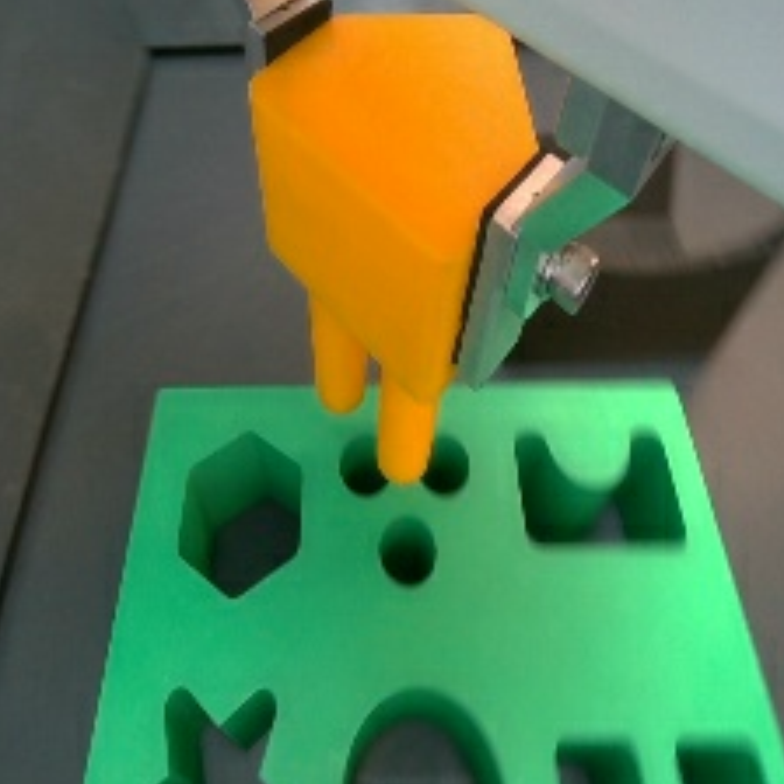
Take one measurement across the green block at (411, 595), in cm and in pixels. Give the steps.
True size ≈ 23.1 cm
Opposite edges: (120, 595), (736, 595)
Size in pixels = 736 - 120 = 616 px
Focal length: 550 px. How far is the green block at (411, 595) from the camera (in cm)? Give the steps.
Depth = focal length * true size / size in pixels = 550 * 23.1 / 616 = 20.6 cm
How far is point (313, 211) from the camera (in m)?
0.136
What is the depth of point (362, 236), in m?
0.125
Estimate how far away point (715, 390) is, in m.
0.298
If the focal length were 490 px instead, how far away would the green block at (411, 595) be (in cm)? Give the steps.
Depth = focal length * true size / size in pixels = 490 * 23.1 / 616 = 18.4 cm
